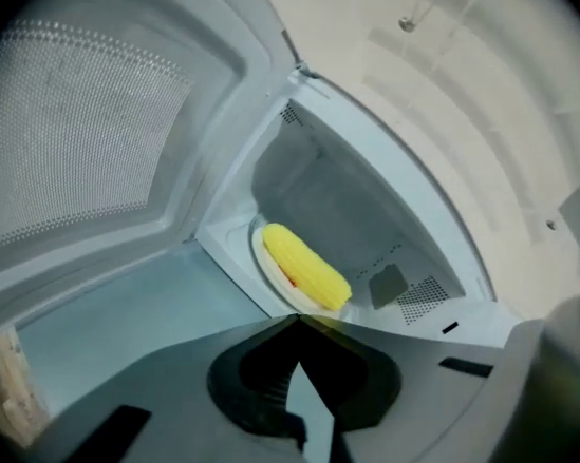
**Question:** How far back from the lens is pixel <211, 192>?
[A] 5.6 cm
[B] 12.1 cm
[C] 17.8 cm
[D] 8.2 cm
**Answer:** [C] 17.8 cm

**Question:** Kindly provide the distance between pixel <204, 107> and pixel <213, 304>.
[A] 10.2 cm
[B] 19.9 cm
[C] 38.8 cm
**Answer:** [B] 19.9 cm

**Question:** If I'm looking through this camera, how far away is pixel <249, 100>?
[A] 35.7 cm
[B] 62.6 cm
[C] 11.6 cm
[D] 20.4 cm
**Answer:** [C] 11.6 cm

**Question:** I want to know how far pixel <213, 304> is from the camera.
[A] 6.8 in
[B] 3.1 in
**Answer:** [A] 6.8 in

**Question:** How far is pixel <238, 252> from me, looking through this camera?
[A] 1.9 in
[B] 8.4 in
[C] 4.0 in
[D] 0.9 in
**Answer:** [B] 8.4 in

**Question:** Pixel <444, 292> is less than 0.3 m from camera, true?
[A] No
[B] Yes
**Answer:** [B] Yes

